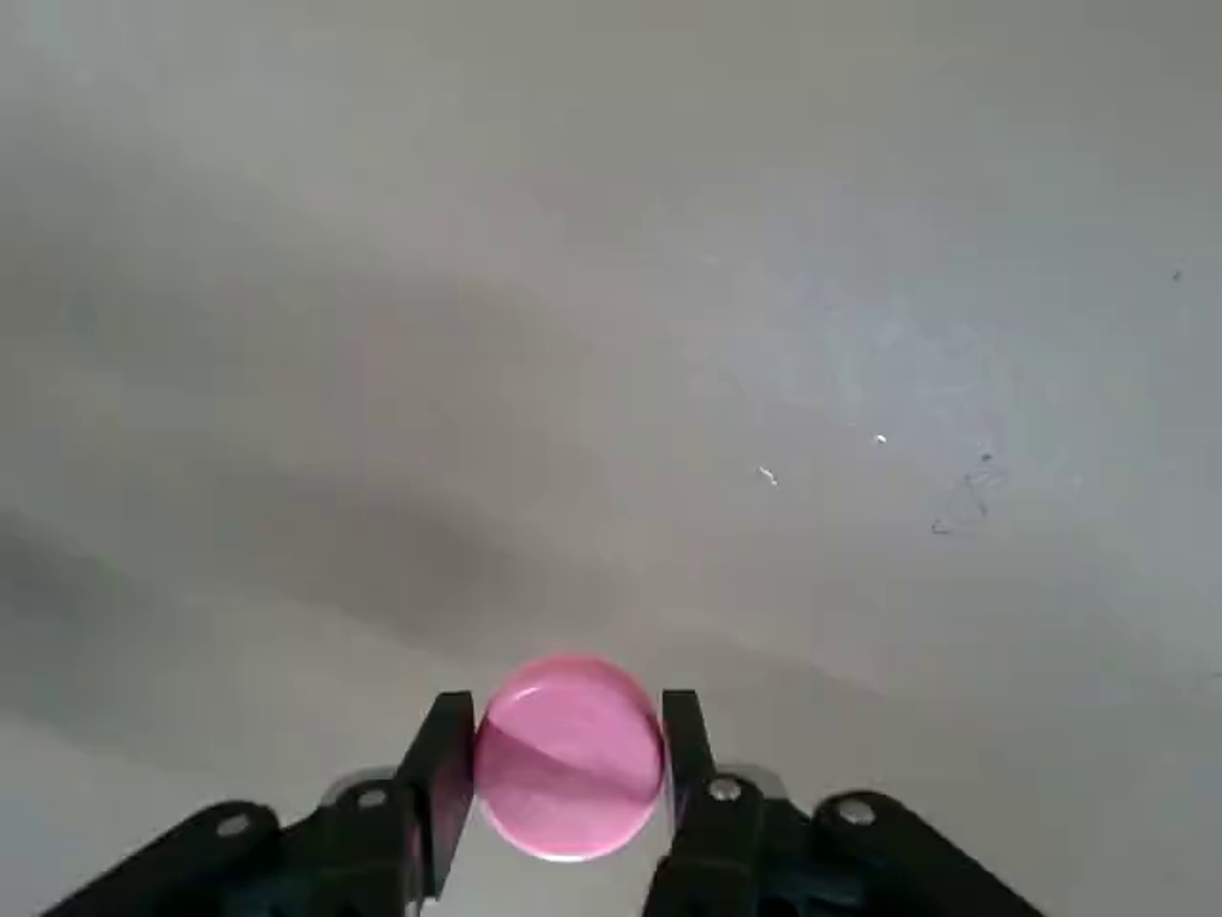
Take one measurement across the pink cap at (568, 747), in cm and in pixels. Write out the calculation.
Physical size ≈ 3.9 cm
Endpoints: (568, 658), (568, 860)
Apparent size = 860 - 658 = 202 px
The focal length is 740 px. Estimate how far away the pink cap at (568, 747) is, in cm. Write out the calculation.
Distance from the camera = focal length * physical size / apparent size = 740 * 3.9 / 202 = 14.3 cm
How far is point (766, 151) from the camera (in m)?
0.22
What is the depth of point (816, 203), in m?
0.22
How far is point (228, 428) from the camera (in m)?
0.22
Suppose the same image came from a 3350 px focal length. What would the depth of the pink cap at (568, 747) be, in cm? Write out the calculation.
Distance from the camera = focal length * physical size / apparent size = 3350 * 3.9 / 202 = 64.7 cm
